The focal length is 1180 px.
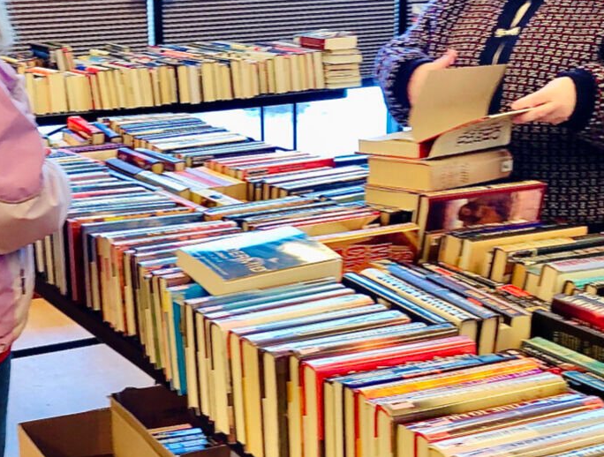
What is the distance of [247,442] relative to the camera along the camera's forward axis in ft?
6.01

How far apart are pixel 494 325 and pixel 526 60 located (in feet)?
2.91

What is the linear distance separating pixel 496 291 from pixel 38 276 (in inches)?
47.3

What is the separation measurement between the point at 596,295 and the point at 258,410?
605 mm

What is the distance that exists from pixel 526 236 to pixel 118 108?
3090mm

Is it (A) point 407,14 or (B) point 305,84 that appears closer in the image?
(B) point 305,84

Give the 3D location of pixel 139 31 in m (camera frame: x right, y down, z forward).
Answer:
(-0.82, -1.00, 5.95)

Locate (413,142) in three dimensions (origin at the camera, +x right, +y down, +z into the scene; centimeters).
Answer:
(22, -17, 229)

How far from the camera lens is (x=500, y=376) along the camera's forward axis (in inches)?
62.2

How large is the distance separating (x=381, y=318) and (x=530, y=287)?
0.37 m

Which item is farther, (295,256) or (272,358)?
(295,256)

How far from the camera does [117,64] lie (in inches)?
201

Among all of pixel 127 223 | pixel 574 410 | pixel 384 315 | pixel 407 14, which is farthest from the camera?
pixel 407 14

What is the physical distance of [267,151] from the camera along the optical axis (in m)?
3.04

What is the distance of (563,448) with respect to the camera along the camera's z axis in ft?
4.49

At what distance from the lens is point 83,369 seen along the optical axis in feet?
14.3

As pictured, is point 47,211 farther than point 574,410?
Yes

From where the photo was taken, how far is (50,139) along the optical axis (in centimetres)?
346

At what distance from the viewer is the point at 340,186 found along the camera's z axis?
103 inches

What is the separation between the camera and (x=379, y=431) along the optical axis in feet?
4.89

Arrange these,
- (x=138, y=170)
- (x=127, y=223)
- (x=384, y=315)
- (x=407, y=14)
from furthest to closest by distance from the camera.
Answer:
(x=407, y=14) > (x=138, y=170) > (x=127, y=223) > (x=384, y=315)

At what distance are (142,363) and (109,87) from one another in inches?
115

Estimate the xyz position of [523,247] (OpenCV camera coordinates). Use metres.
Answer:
(0.40, 0.03, 2.13)
